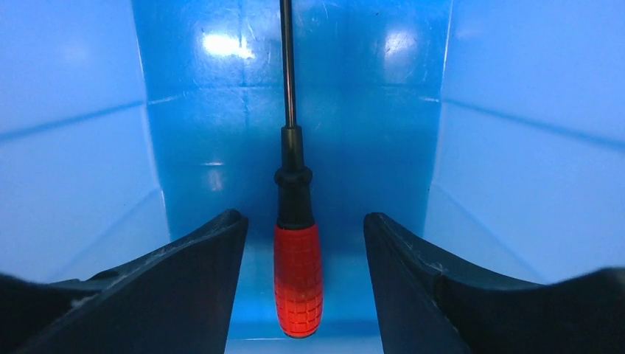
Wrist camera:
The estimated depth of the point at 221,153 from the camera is 14 cm.
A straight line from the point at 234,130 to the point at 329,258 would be 8 cm long.
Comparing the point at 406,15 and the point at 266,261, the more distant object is the point at 266,261.
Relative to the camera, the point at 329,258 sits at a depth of 16 cm.
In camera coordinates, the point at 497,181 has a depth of 11 cm.
